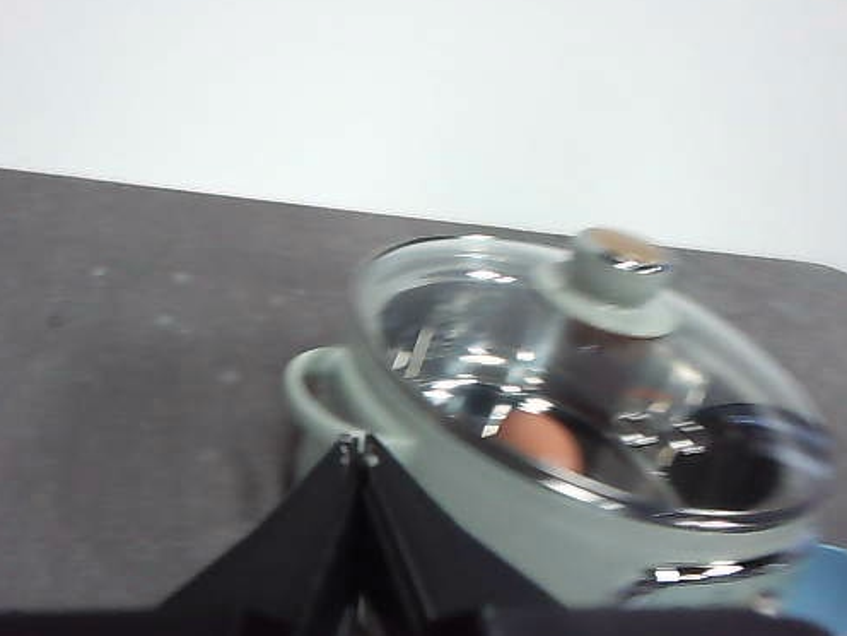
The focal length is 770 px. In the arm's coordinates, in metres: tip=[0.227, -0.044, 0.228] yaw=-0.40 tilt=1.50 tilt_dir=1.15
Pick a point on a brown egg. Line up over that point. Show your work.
Brown egg: pixel (540, 438)
Where the gripper would land: below the image
Gap right in the image ≈ 0.126 m
Gap up in the image ≈ 0.224 m
Image right, in the arm's axes = (cos(yaw), sin(yaw)) = (cos(-0.40), sin(-0.40)) = (0.921, -0.389)
Image up, in the arm's axes = (-sin(yaw), cos(yaw)) = (0.389, 0.921)
Move = gap right × image right + gap up × image up = 0.126 × (0.921, -0.389) + 0.224 × (0.389, 0.921) = (0.203, 0.157) m
Target = tip + move = (0.227, -0.044) + (0.203, 0.157) = (0.430, 0.113) m
Length of the move = √(0.203² + 0.157²) = 0.257 m
Lined up before moving (within 0.02 m)? 0.257 ≥ 0.02, so no
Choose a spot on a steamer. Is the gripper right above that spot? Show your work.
Steamer: pixel (516, 508)
Where the gripper would land: below the image
Gap right in the image ≈ 0.083 m
Gap up in the image ≈ 0.121 m
Image right, in the arm's axes = (cos(yaw), sin(yaw)) = (cos(-0.40), sin(-0.40)) = (0.921, -0.389)
Image up, in the arm's axes = (-sin(yaw), cos(yaw)) = (0.389, 0.921)
Move = gap right × image right + gap up × image up = 0.083 × (0.921, -0.389) + 0.121 × (0.389, 0.921) = (0.124, 0.079) m
Target = tip + move = (0.227, -0.044) + (0.124, 0.079) = (0.351, 0.035) m
Length of the move = √(0.124² + 0.079²) = 0.147 m
Lined up (within 0.02 m)? 0.147 ≥ 0.02, so no
